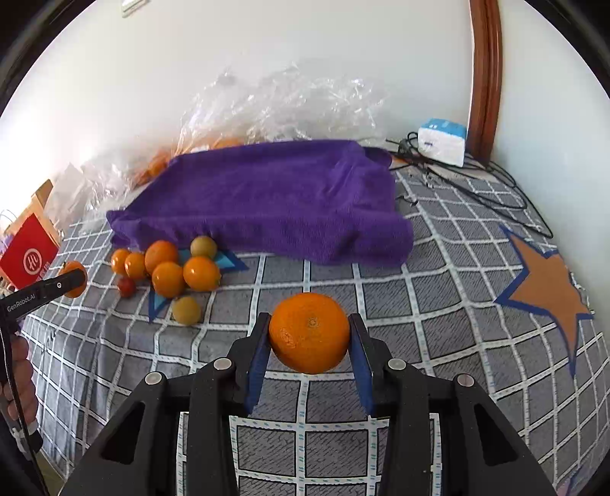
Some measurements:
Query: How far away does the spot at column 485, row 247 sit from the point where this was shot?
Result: 0.199 m.
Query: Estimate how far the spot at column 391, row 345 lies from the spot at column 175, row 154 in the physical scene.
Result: 0.531 m.
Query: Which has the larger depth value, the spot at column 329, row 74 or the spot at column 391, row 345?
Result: The spot at column 329, row 74.
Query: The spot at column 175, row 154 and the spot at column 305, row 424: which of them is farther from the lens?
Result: The spot at column 175, row 154.
